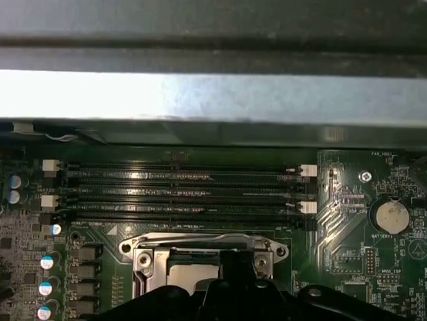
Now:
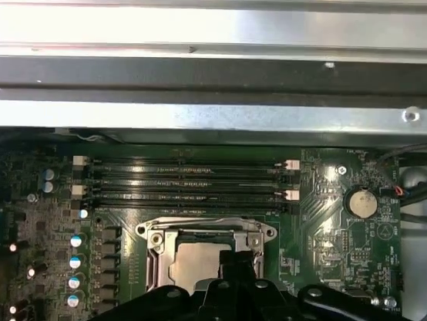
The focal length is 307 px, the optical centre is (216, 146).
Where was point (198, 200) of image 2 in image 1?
[194, 212]
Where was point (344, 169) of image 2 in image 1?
[368, 175]
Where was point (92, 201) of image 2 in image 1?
[66, 214]
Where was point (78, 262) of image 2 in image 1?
[49, 288]
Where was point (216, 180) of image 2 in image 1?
[215, 188]
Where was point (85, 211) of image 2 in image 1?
[58, 226]
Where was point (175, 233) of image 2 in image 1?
[166, 252]
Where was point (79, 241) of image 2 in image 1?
[50, 262]
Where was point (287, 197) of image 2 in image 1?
[302, 209]
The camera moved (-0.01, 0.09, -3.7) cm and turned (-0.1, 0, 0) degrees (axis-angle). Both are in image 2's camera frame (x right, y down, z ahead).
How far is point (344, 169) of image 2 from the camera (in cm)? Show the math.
In image 1: (368, 175)
Lens distortion: small
Without the rotation = (368, 175) rotated by (0.1, 0, 0) degrees = (368, 174)
Shift in x = 368 − 344 = 24 px
Pixels from centre = 368 − 216 = 152 px
Depth = (focal length × move right − pixels from centre × move ahead) / shift = (307 × (-0.01) − 152 × (-3.7)) / 24 = (-3.07 − (-562.4)) / 24 = 559.33 / 24 = 23.3 cm
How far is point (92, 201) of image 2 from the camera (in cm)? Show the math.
In image 1: (66, 214)
Lens distortion: small
Without the rotation = (66, 214) rotated by (0.1, 0, 0) degrees = (66, 213)
Shift in x = 66 − 92 = -26 px
Pixels from centre = 66 − 216 = -150 px
Depth = (focal length × move right − pixels from centre × move ahead) / shift = (307 × (-0.01) − (-150) × (-3.7)) / (-26) = (-3.07 − 555) / (-26) = -558.07 / (-26) = 21.5 cm
